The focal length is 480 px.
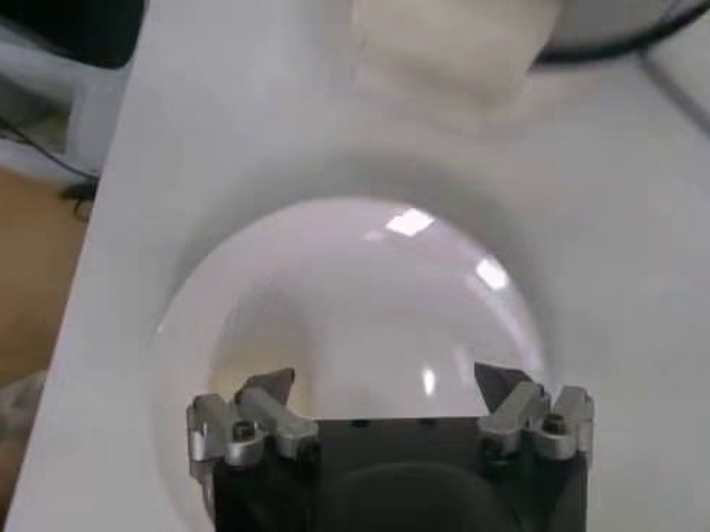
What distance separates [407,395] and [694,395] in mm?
262

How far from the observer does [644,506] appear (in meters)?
0.406

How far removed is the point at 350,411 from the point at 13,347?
104.0cm

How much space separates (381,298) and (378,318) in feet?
0.055

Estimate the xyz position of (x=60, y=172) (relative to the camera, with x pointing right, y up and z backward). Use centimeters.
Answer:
(-55.9, 17.6, -92.1)

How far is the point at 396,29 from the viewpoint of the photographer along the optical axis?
0.690 ft

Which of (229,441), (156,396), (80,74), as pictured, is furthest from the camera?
(80,74)

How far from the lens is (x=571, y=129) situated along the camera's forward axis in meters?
0.410

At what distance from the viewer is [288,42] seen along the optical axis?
1.316 ft

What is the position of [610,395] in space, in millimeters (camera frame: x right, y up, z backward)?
(225, -114, -407)

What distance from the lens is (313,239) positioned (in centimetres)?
37.9

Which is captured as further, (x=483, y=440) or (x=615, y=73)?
(x=615, y=73)

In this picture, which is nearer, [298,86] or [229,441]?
[229,441]

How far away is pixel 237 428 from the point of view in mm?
150

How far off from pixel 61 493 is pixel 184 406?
12.5 cm

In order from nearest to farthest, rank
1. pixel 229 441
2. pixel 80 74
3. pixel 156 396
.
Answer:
1. pixel 229 441
2. pixel 156 396
3. pixel 80 74

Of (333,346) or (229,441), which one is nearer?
(229,441)

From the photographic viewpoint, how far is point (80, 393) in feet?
1.274

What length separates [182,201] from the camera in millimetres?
396

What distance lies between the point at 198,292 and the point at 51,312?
3.039ft

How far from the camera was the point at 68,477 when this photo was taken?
386mm

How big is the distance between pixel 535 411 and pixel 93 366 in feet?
1.168

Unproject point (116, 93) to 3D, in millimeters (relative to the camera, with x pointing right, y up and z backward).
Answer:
(-430, 312, -877)
